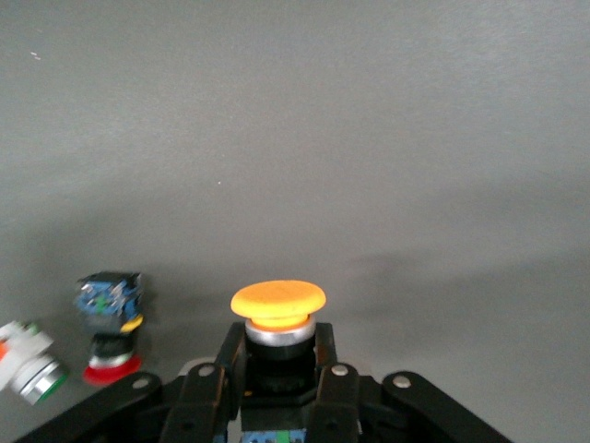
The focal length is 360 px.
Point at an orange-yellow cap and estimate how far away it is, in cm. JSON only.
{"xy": [277, 305], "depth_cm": 13.9}
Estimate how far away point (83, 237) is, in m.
0.28
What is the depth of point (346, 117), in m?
0.25
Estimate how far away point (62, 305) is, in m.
0.29
